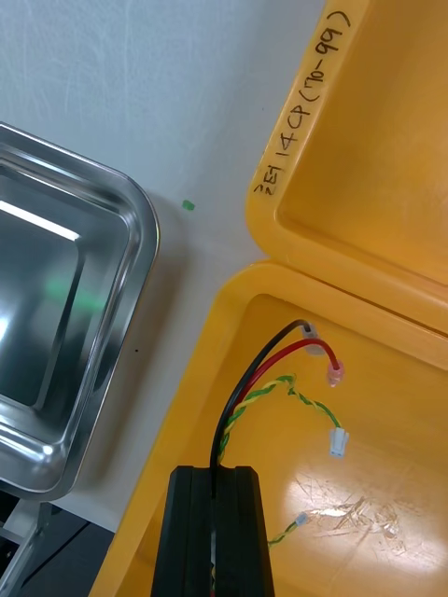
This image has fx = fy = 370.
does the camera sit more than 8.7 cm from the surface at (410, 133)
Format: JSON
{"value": true}
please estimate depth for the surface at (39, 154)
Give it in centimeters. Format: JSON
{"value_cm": 21.5}
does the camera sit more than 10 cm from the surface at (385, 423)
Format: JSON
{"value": true}
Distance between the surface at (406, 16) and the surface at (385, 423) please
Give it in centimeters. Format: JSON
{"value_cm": 24.8}
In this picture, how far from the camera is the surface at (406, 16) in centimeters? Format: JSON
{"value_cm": 19.9}
